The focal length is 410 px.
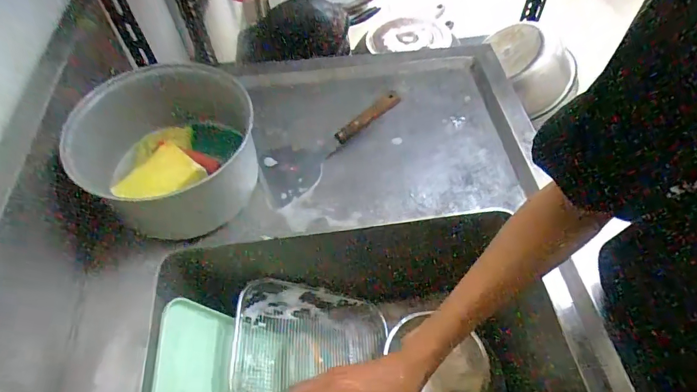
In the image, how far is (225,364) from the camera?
2.100 feet

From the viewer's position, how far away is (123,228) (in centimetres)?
54.2

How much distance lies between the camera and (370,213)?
0.61 meters

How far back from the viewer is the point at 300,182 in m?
0.64

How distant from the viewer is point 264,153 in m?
0.66

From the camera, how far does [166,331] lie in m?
0.58

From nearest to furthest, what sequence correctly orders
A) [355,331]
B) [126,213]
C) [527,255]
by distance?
1. [527,255]
2. [126,213]
3. [355,331]

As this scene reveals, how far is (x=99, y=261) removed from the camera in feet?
1.75

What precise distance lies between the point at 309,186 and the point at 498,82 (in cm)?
38.1

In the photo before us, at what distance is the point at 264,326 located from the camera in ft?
2.34

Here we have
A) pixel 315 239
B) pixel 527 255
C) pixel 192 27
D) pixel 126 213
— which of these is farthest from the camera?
pixel 192 27

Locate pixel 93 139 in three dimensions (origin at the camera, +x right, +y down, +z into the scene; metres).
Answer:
(-0.363, -0.081, 0.588)

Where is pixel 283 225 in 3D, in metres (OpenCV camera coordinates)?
(-0.093, 0.043, 0.593)

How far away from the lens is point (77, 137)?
57.6cm

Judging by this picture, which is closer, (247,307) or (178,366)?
(178,366)

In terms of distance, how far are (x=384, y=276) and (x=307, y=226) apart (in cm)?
20.1

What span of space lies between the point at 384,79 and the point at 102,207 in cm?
48.5

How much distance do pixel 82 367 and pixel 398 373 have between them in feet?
1.32

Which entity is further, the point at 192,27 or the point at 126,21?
the point at 192,27

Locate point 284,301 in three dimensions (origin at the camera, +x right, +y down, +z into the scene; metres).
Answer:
(-0.114, 0.188, 0.735)

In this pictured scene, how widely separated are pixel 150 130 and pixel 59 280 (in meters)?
0.24

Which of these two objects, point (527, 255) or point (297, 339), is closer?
point (527, 255)

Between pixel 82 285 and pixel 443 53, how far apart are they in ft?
2.31
